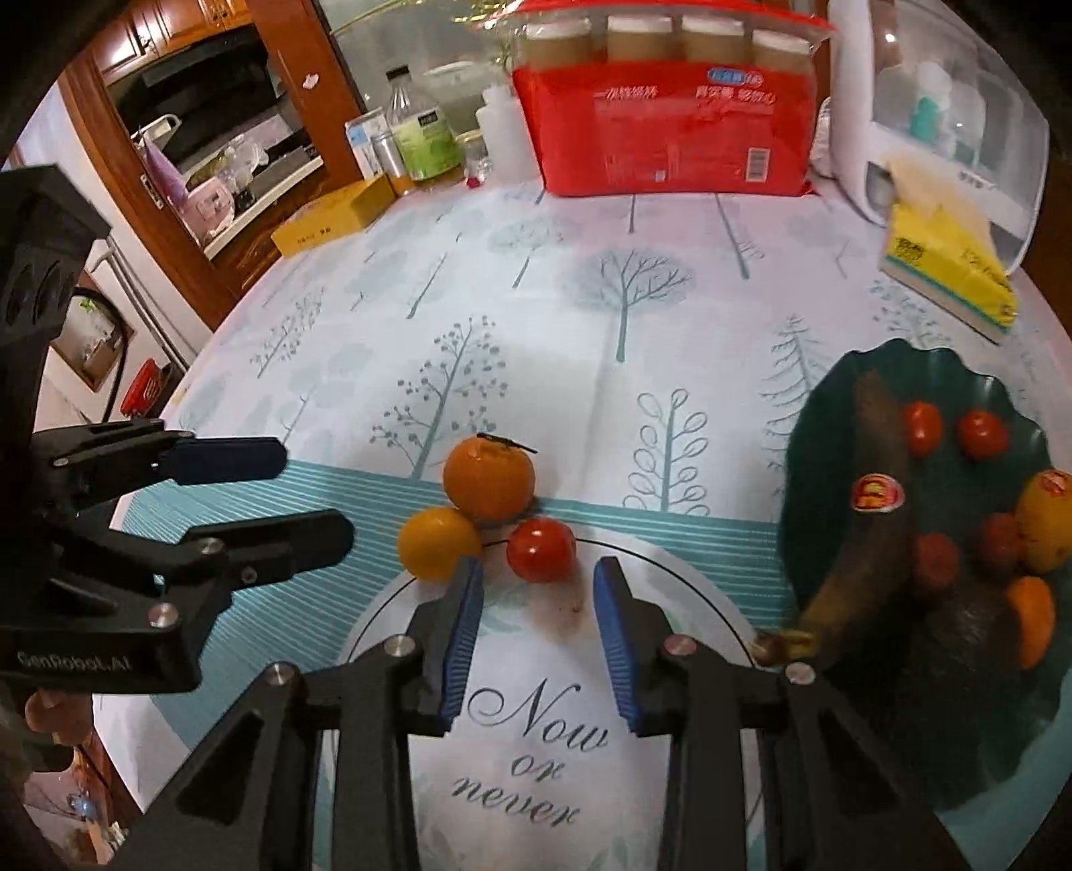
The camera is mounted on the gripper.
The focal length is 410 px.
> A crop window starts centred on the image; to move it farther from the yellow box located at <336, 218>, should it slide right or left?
Right.
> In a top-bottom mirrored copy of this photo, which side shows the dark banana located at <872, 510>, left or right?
Right.
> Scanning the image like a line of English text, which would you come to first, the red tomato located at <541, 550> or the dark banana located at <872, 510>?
The red tomato.
